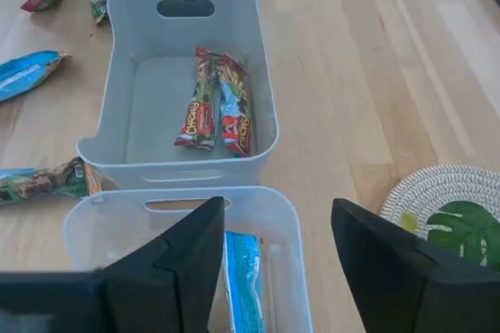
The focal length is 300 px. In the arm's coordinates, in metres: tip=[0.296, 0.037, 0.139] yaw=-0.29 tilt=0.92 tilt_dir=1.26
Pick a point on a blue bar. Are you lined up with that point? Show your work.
Blue bar: pixel (243, 277)
Spot straight below the gripper: (261, 286)
Gap right in the picture ≈ -0.013 m
Gap up in the picture ≈ 0.005 m
Picture right, in the arm's axes = (cos(yaw), sin(yaw)) = (cos(-0.29), sin(-0.29)) = (0.958, -0.286)
Picture up, in the arm's axes = (-sin(yaw), cos(yaw)) = (0.286, 0.958)
Move = gap right × picture right + gap up × picture up = -0.013 × (0.958, -0.286) + 0.005 × (0.286, 0.958) = (-0.011, 0.009) m
Goal = tip + move = (0.296, 0.037) + (-0.011, 0.009) = (0.285, 0.046) m
Length of the move = √((-0.011)² + 0.009²) = 0.014 m
Lined up (within 0.02 m)? 0.014 < 0.02, so yes
